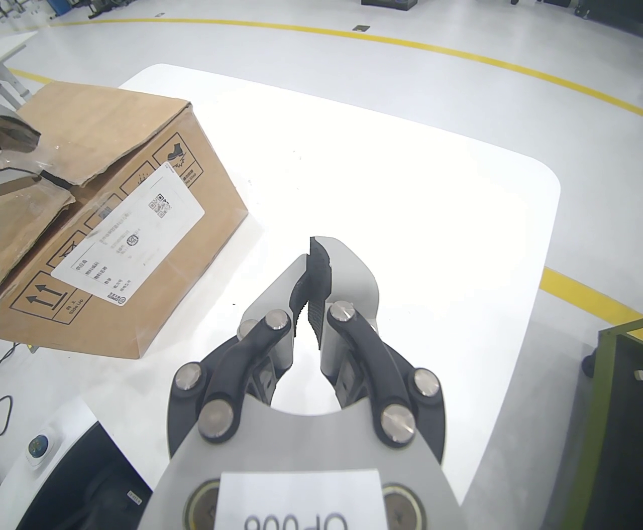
In camera coordinates, the spot at (520,67) has a depth of 1417 mm.
Between the spot at (361,71) and the spot at (163,408), the one that lies farther from the camera is the spot at (361,71).
The z-distance from the camera to the spot at (52,204) is 176 mm.
